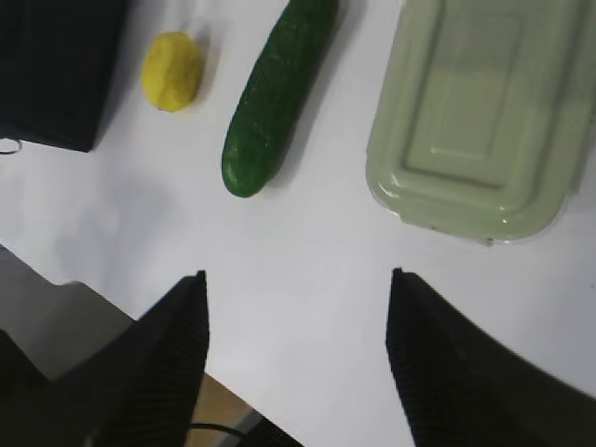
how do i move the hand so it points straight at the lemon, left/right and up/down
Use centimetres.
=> 9.9 cm to the left and 2.0 cm up
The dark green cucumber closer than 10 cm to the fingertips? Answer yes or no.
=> no
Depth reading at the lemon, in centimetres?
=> about 39.4 cm
